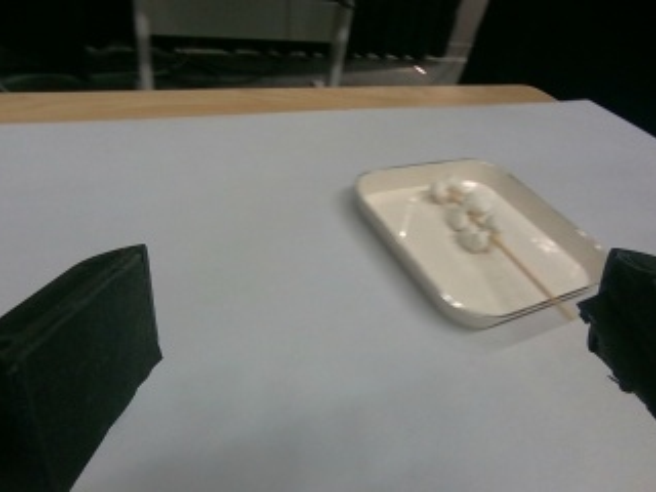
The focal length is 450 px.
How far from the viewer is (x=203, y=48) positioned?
6.752 feet

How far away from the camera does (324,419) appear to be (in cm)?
20.5

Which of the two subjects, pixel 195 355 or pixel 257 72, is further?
pixel 257 72

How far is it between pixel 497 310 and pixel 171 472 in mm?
201

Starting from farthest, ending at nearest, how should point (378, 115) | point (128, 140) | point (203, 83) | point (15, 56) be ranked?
point (203, 83)
point (15, 56)
point (378, 115)
point (128, 140)

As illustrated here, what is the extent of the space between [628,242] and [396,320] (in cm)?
24.1

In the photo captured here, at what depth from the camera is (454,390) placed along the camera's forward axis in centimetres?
22.9

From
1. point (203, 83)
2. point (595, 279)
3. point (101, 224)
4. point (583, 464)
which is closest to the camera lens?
point (583, 464)

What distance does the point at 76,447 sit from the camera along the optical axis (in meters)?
0.066

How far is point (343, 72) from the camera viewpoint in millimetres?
2164

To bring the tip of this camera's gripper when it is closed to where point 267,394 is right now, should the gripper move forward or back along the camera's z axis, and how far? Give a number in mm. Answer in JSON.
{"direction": "forward", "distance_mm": 96}

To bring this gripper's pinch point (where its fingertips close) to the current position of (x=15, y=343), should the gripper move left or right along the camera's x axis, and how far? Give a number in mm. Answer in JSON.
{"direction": "left", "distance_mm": 50}

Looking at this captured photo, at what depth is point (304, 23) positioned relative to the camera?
5.859 ft

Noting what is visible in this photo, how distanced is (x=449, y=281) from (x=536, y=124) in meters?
0.339

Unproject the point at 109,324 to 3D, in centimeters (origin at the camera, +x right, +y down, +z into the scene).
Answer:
(-3.6, 1.3, 7.3)

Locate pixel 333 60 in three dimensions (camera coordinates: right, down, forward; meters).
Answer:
(0.022, -0.761, 1.822)

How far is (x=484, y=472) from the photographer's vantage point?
0.654 feet

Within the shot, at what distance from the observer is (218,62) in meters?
2.020

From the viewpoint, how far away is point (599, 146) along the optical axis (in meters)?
0.509

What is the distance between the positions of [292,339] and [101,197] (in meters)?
0.164

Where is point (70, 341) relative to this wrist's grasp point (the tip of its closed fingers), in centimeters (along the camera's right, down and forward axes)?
(-4.7, 0.6, -4.9)

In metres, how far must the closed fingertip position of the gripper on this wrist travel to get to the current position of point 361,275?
0.169

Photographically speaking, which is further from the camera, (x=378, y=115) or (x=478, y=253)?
(x=378, y=115)

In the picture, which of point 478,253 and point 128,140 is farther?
point 128,140

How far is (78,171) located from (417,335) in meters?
0.252

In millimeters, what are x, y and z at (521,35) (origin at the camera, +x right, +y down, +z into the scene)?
(553, -599, 1258)

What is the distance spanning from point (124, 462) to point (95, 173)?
0.684 feet
